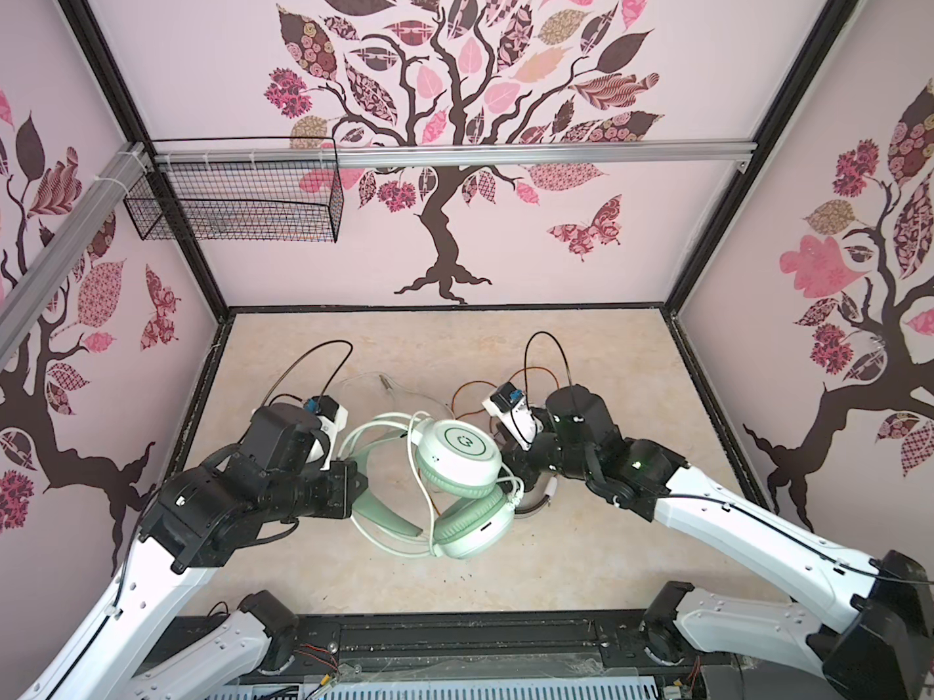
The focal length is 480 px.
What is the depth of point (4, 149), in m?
0.631
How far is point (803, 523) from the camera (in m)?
0.872
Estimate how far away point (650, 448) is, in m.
0.571
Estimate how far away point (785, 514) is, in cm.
91.4
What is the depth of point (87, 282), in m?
0.790
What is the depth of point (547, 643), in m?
0.770
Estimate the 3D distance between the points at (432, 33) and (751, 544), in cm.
84.8
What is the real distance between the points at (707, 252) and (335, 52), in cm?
90.6
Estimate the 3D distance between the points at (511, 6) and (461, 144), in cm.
24.1
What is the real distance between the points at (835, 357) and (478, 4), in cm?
82.4
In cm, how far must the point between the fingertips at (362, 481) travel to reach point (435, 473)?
18.1
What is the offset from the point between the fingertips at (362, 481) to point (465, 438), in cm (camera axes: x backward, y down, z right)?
10.7, -7.9, 13.5
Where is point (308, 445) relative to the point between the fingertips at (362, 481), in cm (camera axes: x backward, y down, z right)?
17.4, -8.4, -3.2
